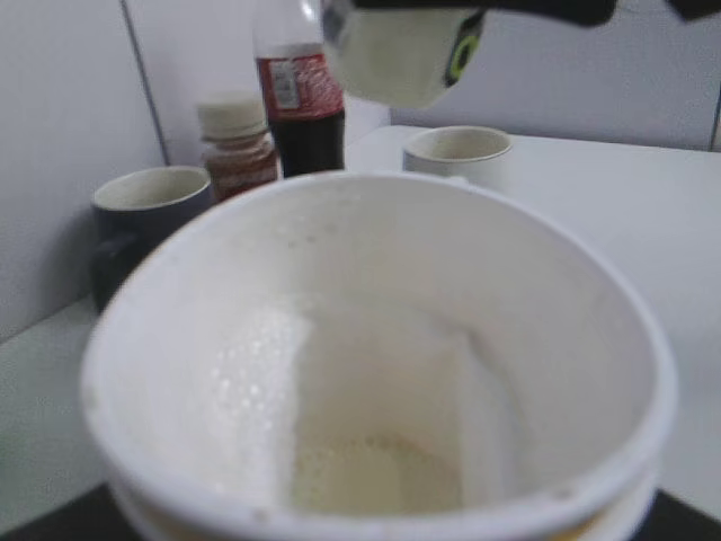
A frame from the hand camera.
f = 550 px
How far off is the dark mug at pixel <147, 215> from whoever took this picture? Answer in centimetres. ~34.5 cm
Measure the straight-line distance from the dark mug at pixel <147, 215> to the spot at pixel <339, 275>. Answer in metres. ~0.274 m
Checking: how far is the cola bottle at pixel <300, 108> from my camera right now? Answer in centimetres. ~40.6 cm
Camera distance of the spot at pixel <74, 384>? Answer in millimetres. ~331 mm
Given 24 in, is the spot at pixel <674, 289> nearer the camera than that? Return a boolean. True
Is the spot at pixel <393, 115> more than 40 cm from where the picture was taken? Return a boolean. True
